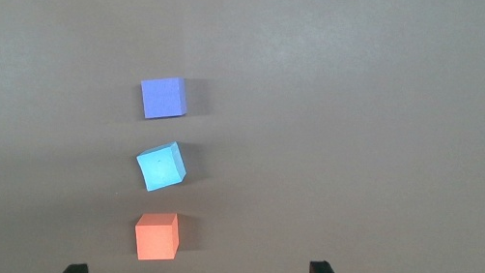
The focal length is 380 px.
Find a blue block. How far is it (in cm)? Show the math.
Location: (160, 164)
Edge pixels: (142, 172), (181, 160)
Apparent size = sqrt((181 - 142)^2 + (172 - 160)^2) = 41 px
True size: about 6.7 cm
Depth = focal length * true size / apparent size = 380 * 6.7 / 41 = 62.1 cm
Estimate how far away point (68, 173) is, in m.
0.68
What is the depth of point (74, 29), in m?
0.64
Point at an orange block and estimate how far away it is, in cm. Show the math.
Location: (156, 229)
Edge pixels: (156, 214), (157, 258)
Apparent size = sqrt((157 - 156)^2 + (258 - 214)^2) = 44 px
True size: about 7.6 cm
Depth = focal length * true size / apparent size = 380 * 7.6 / 44 = 65.6 cm
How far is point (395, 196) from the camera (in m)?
0.66
